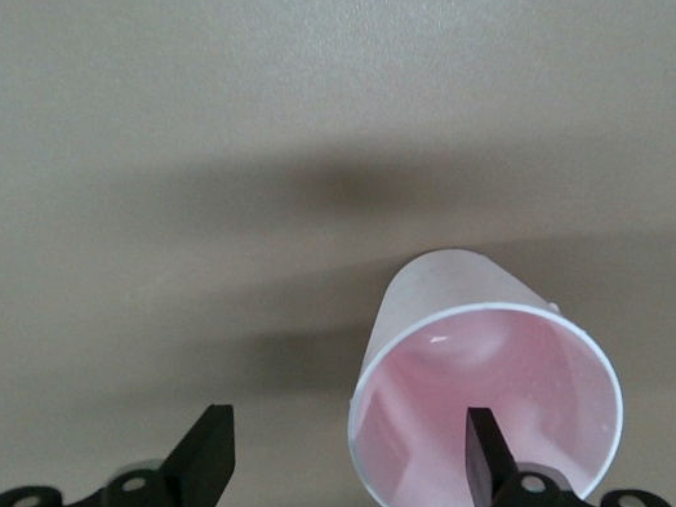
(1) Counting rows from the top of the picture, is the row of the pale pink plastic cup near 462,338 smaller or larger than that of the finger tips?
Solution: smaller
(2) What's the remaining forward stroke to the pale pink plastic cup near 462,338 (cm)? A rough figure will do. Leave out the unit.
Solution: 6
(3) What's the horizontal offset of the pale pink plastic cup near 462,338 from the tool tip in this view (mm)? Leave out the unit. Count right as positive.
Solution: 45
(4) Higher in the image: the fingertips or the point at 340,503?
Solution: the fingertips
